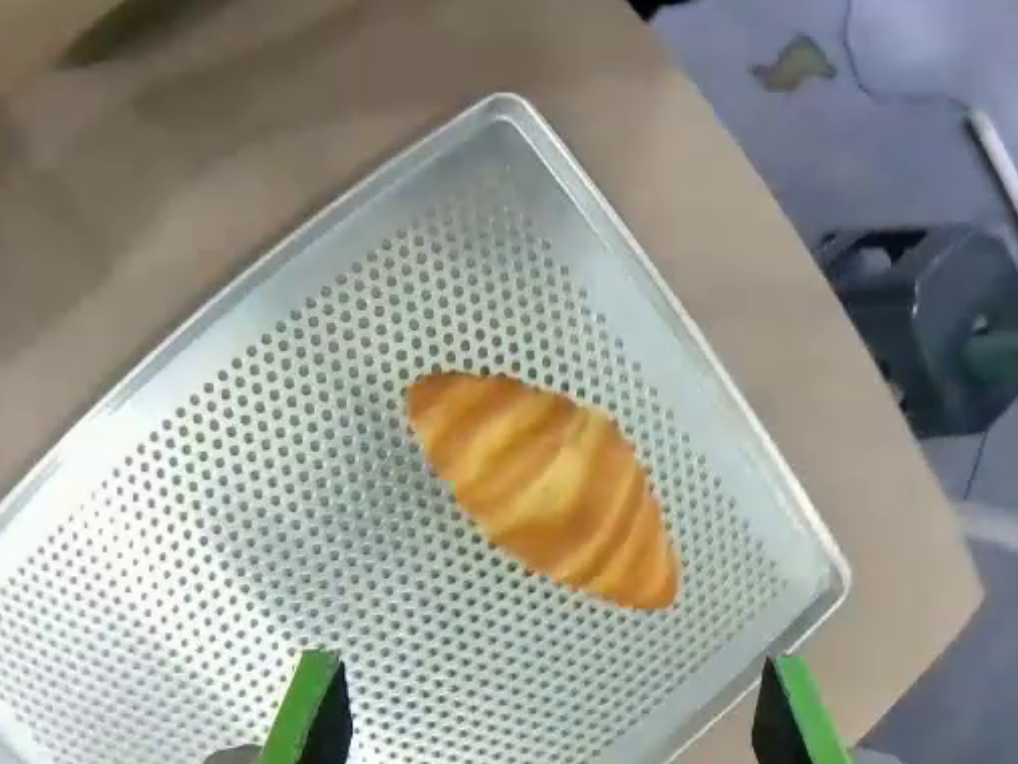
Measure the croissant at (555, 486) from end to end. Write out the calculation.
Physical span ≈ 11.5 cm
Edge pixels: (411, 427), (665, 531)
Apparent span = sqrt((665 - 411)^2 + (531 - 427)^2) = 274 px
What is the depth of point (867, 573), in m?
0.382
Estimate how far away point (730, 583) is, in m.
0.358
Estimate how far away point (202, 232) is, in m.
0.280
